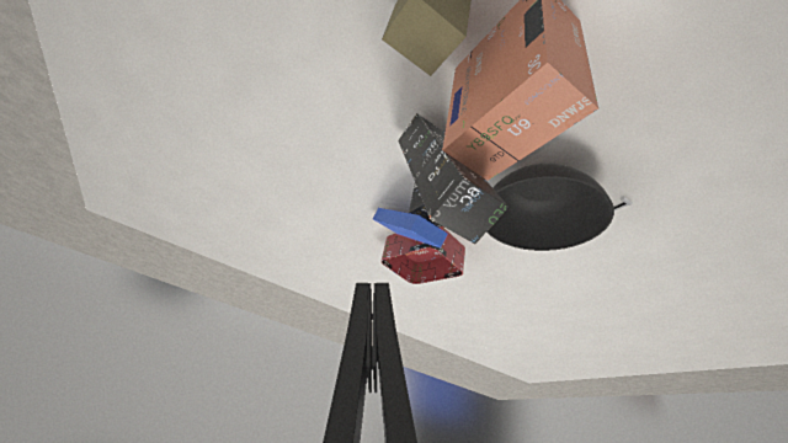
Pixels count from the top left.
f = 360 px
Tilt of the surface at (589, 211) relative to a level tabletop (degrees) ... 57 degrees
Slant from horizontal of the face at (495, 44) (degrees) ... 90 degrees
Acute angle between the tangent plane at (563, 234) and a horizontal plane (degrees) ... 67 degrees
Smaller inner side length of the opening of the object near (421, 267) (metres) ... 0.098 m
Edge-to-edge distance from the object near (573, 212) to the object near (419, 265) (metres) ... 0.099 m
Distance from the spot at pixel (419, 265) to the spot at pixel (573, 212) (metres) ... 0.310 m
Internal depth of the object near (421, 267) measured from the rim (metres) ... 0.048 m
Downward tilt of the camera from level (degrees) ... 34 degrees
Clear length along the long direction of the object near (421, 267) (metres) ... 0.118 m
